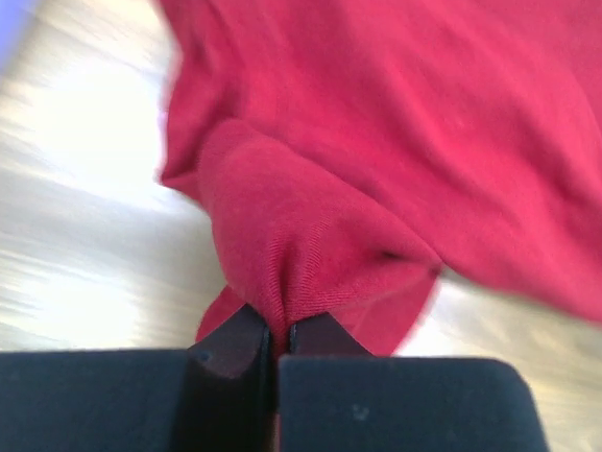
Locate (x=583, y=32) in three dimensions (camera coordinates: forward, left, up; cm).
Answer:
(25.8, -18.1, 12.4)

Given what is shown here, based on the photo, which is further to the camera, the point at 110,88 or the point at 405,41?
the point at 405,41

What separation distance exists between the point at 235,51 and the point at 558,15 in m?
0.205

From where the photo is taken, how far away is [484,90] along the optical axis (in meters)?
0.241

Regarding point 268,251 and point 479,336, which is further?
point 479,336

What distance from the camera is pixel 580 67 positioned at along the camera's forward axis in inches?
10.26

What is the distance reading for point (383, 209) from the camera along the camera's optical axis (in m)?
0.232

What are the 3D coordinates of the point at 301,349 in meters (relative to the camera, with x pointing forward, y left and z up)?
(0.079, 0.000, -0.024)

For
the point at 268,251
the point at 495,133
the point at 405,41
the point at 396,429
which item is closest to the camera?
the point at 396,429

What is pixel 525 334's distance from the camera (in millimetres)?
267

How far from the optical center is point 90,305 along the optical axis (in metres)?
0.211

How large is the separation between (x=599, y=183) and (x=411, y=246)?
0.136 metres

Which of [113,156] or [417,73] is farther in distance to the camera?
[417,73]

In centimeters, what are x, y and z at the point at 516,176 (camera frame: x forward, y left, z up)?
(25.2, -13.5, 3.1)

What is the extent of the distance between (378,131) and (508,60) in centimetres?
9.5

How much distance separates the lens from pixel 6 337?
204mm

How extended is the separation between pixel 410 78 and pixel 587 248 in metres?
0.165

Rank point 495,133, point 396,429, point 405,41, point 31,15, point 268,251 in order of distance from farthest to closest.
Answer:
point 495,133
point 405,41
point 31,15
point 268,251
point 396,429

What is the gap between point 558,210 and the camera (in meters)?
0.261

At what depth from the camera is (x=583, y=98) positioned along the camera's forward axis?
0.857ft

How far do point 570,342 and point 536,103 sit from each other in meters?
0.163

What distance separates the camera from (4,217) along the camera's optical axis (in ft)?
0.660

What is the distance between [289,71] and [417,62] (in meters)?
0.074
